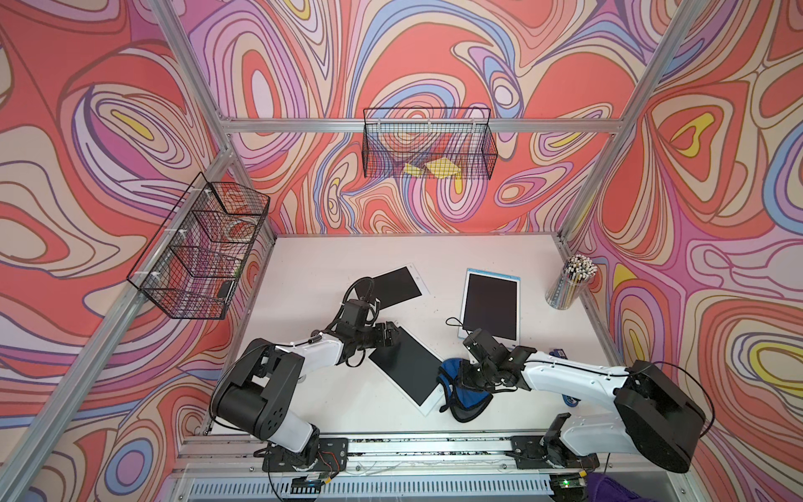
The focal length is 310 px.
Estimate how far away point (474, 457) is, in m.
0.76
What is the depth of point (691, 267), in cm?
70.9
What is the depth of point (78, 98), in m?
0.53
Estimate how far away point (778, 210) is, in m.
0.55
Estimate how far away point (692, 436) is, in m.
0.43
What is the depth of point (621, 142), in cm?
94.0
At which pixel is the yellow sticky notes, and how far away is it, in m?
(440, 167), 0.923 m
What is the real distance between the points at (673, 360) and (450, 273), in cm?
64.4
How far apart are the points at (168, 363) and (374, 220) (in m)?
0.78
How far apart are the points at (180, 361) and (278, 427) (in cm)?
47.4
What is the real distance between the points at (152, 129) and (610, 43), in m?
1.12
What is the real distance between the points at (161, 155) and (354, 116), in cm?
50.1
